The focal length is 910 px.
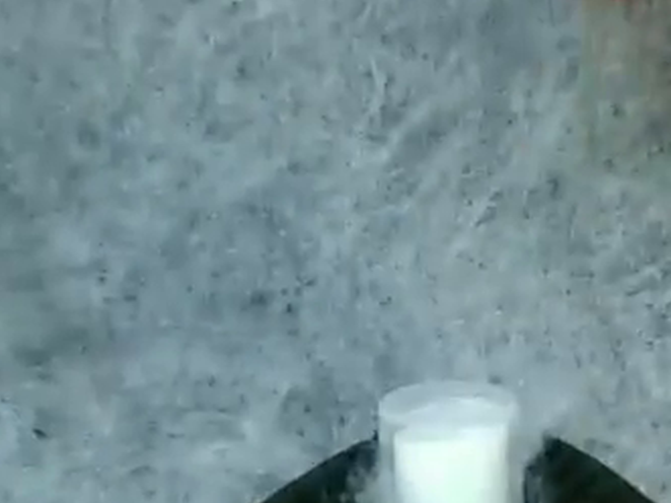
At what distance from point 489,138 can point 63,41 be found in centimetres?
6.3

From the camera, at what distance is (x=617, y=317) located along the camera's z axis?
5.42 inches

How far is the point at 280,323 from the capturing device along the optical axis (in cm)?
14.6

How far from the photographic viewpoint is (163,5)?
139 millimetres

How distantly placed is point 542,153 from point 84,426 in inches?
3.38

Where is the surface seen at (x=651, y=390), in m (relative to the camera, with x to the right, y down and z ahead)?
(0.050, 0.022, 0.139)

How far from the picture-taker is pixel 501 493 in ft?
0.38

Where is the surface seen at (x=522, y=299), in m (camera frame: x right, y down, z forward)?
(0.029, 0.007, 0.139)

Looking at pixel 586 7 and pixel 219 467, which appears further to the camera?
pixel 219 467

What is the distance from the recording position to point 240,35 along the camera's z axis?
138mm

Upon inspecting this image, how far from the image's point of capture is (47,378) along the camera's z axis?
15.3 cm

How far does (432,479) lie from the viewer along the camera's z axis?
11.4 centimetres

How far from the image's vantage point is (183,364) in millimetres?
149

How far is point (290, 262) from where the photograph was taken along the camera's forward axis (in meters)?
0.14

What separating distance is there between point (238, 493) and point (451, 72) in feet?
0.25

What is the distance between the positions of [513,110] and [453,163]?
1.2 cm

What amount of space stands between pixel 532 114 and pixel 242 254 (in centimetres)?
4.9

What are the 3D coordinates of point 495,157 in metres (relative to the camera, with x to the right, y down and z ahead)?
(0.024, -0.014, 0.136)
